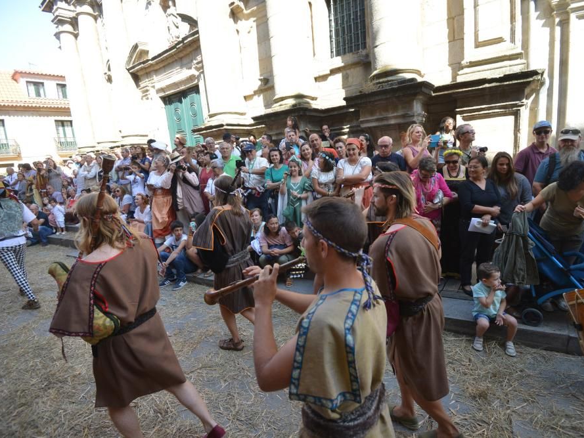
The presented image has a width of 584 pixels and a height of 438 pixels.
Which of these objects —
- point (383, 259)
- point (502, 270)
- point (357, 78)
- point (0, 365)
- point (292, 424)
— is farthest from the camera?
point (357, 78)

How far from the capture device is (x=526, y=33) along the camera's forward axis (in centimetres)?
618

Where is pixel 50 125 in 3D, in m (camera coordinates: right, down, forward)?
(-20.97, -8.19, 30.39)

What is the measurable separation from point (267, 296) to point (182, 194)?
608cm

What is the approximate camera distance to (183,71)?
13.9 m

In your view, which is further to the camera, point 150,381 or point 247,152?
point 247,152

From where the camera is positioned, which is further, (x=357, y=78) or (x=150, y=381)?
(x=357, y=78)

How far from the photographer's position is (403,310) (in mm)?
2149

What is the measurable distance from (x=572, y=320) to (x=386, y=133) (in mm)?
5183

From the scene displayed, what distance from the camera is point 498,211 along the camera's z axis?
13.2 feet

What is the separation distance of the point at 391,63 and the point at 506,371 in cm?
601

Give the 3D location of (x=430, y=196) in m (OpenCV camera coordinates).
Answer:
(1.80, -0.29, 4.33)

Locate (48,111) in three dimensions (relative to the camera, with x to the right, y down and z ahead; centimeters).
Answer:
(-2105, -932, 3017)

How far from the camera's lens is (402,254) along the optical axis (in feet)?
6.71

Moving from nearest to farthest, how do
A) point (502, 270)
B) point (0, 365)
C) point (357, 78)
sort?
point (502, 270), point (0, 365), point (357, 78)

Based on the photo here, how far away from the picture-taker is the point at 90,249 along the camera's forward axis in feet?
7.65

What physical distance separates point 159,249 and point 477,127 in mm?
6697

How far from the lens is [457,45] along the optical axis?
6917mm

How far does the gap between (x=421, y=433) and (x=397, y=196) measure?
175cm

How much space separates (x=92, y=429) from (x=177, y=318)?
2.06 meters

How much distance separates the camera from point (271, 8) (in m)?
8.96

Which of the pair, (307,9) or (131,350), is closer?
(131,350)

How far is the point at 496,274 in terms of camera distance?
328 centimetres
